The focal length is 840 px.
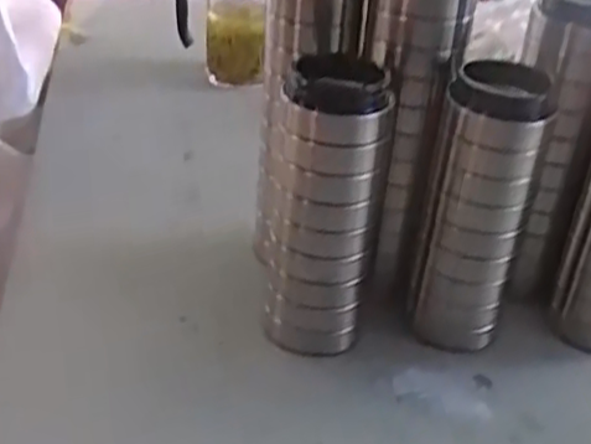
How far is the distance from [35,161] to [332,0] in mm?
466

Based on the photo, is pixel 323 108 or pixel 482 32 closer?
pixel 323 108

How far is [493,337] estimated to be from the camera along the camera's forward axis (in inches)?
23.26

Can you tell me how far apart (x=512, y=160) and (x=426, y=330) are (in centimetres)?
14.3

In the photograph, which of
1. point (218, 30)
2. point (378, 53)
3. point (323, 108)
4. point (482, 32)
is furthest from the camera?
point (482, 32)

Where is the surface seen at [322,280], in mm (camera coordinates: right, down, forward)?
(17, 37, 534)

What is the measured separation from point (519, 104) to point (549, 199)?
0.12 meters

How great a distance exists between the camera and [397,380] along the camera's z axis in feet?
1.79

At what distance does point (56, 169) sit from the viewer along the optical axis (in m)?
0.90

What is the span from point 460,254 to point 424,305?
0.05m

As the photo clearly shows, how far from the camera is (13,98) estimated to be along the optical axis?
81.5cm

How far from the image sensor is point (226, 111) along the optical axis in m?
0.91

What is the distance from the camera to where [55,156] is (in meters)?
0.89

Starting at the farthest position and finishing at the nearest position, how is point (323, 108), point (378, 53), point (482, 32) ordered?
point (482, 32)
point (378, 53)
point (323, 108)

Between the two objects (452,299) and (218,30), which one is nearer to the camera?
(452,299)

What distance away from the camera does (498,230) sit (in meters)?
0.53

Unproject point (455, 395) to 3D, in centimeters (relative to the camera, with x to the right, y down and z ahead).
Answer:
(10.3, 11.1, 53.9)

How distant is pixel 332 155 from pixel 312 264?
82 millimetres

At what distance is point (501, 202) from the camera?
51.7cm

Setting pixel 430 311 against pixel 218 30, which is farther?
pixel 218 30

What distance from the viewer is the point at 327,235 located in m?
0.52

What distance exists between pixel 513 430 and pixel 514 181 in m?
0.15

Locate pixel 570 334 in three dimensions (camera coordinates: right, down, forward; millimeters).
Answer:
(190, 78, 582)
